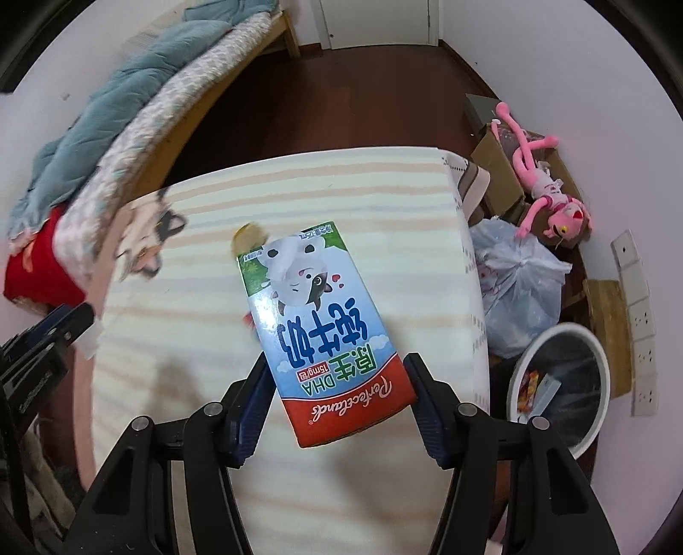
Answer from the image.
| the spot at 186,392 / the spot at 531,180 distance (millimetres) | 838 |
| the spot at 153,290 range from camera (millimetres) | 269 |
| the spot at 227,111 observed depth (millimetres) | 1191 |
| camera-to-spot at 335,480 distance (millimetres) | 175 |
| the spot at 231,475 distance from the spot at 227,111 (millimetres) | 1688 |
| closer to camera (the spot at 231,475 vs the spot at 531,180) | spot at 231,475 |
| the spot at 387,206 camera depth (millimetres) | 255 |
